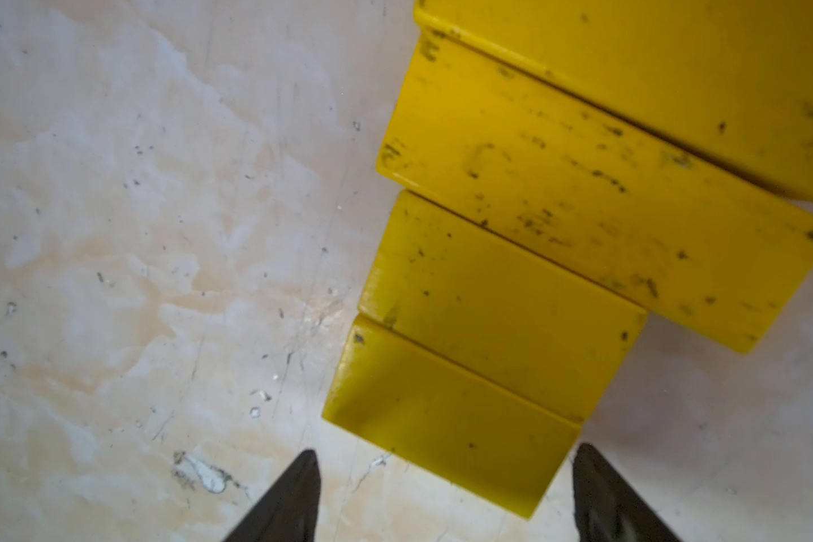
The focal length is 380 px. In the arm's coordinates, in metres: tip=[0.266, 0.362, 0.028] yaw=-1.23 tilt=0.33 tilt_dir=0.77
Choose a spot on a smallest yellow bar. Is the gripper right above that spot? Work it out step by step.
Smallest yellow bar: pixel (455, 420)
Going straight down, the gripper lands at: (445, 470)
Gap right in the picture: about 0.003 m
Gap up in the picture: about 0.014 m
Picture right, in the arm's axes = (cos(yaw), sin(yaw)) = (cos(-1.23), sin(-1.23)) = (0.334, -0.942)
Picture up, in the arm's axes = (-sin(yaw), cos(yaw)) = (0.942, 0.334)
Move = gap right * picture right + gap up * picture up = 0.003 * (0.334, -0.942) + 0.014 * (0.942, 0.334) = (0.014, 0.002) m
Target = tip + move = (0.266, 0.362) + (0.014, 0.002) = (0.280, 0.364) m
Length of the move = sqrt(0.014^2 + 0.002^2) = 0.014 m
Lined up (within 0.02 m)? 0.014 < 0.02, so yes
